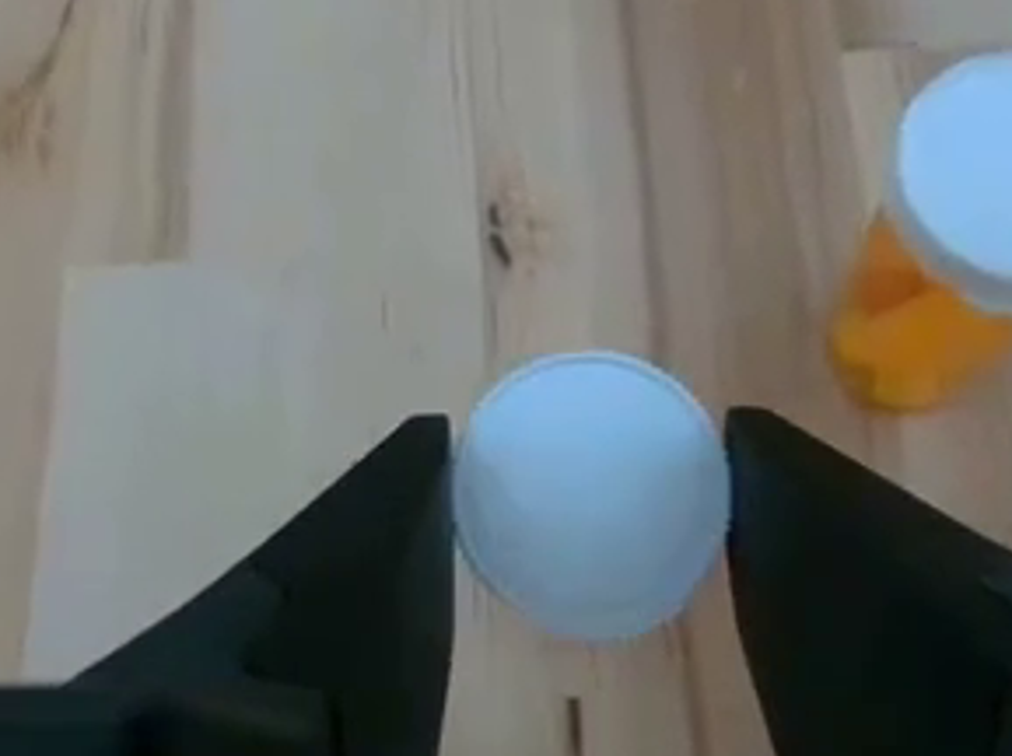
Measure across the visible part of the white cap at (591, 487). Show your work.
Physical size ≈ 2.6 cm
Endpoints: (591, 355), (591, 638)
Size in the image = 638 - 355 = 283 px
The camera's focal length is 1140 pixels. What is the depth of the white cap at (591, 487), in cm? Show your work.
Distance from the camera = focal length * physical size / size in the image = 1140 * 2.6 / 283 = 10.5 cm
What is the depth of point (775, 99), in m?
0.19
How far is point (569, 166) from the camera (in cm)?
18.6
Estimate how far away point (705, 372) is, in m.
0.17
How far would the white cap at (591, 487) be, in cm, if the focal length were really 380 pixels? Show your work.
Distance from the camera = focal length * physical size / size in the image = 380 * 2.6 / 283 = 3.5 cm
